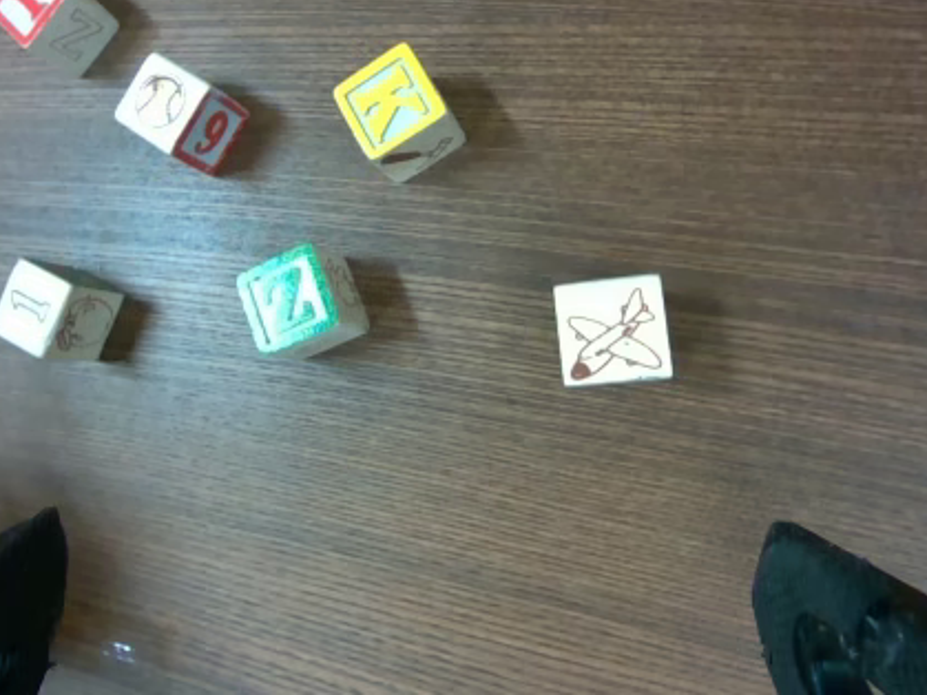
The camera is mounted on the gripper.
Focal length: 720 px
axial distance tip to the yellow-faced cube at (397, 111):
161 mm
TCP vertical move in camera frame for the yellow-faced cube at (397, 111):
up
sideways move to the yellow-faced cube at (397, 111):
left: 6 mm
